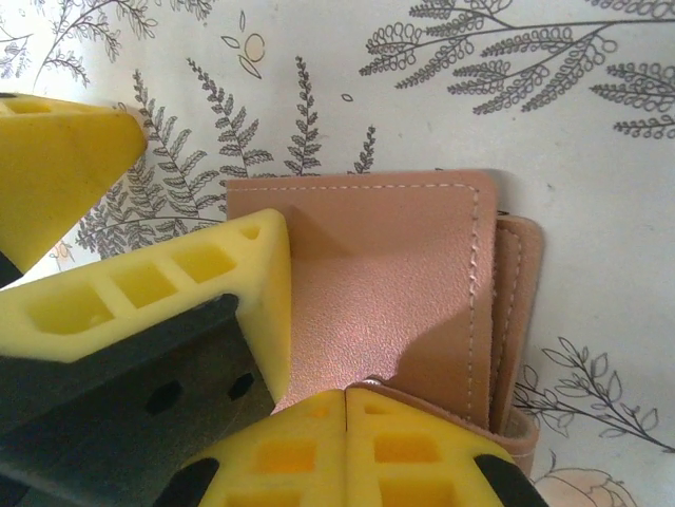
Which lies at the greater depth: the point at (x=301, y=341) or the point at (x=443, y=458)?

the point at (x=301, y=341)

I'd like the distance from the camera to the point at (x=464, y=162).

89 millimetres

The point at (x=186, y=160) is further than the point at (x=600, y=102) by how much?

64 millimetres

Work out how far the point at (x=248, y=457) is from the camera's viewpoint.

64 millimetres

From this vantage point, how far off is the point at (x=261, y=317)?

73 millimetres

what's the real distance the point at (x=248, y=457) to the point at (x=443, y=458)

30 millimetres

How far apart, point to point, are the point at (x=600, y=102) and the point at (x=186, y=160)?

117 millimetres

